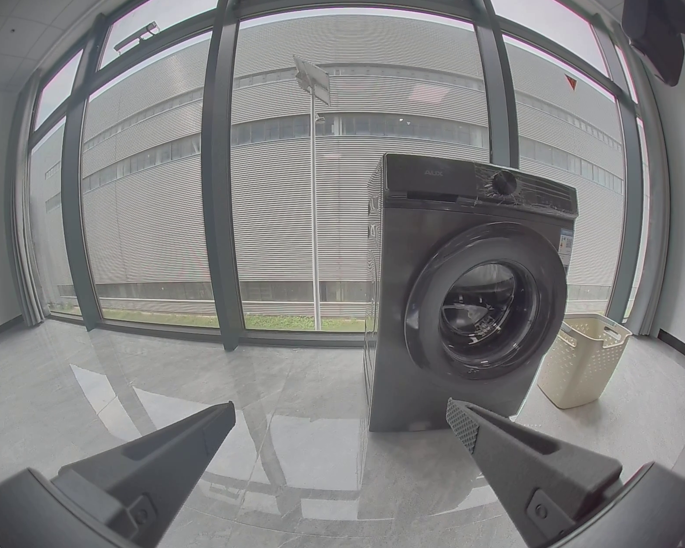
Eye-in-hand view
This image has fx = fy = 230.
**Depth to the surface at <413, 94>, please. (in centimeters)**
97.3

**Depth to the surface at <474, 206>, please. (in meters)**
0.474

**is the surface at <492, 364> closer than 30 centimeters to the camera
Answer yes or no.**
No

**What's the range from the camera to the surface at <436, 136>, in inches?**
40.5

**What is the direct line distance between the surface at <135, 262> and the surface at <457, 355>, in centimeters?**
187.9

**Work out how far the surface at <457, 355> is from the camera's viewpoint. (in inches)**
23.1

